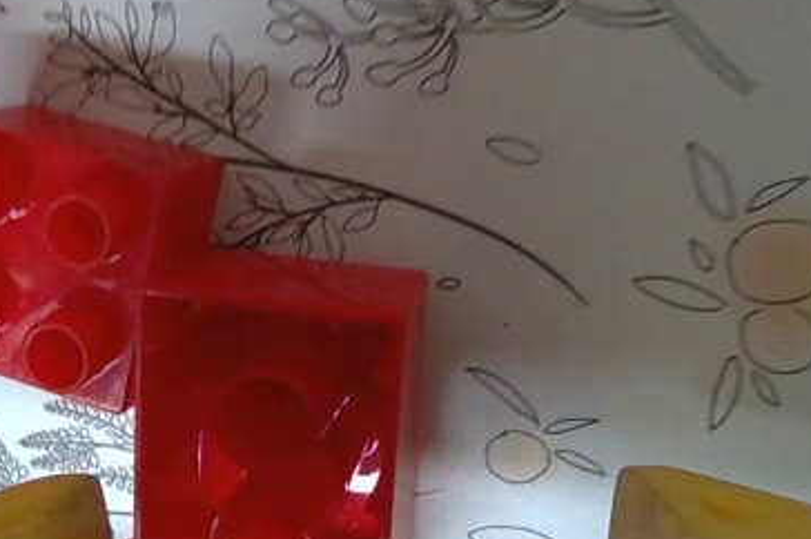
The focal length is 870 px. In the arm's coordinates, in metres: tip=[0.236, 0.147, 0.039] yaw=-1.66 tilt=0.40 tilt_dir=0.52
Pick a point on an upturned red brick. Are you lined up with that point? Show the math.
Upturned red brick: pixel (277, 482)
Where the gripper would land: (377, 475)
Offset right in the picture ≈ -0.012 m
Offset up in the picture ≈ -0.001 m
Picture right, in the arm's axes = (cos(yaw), sin(yaw)) = (cos(-1.66), sin(-1.66)) = (-0.089, -0.996)
Picture up, in the arm's axes = (-sin(yaw), cos(yaw)) = (0.996, -0.089)
Move = offset right · picture right + offset up · picture up = -0.012 · (-0.089, -0.996) + (-0.001) · (0.996, -0.089) = (0.000, 0.012) m
Target = tip + move = (0.236, 0.147) + (0.000, 0.012) = (0.236, 0.159) m
Distance to move = √(0.000² + 0.012²) = 0.012 m
Lined up (within 0.02 m)? 0.012 < 0.02, so yes
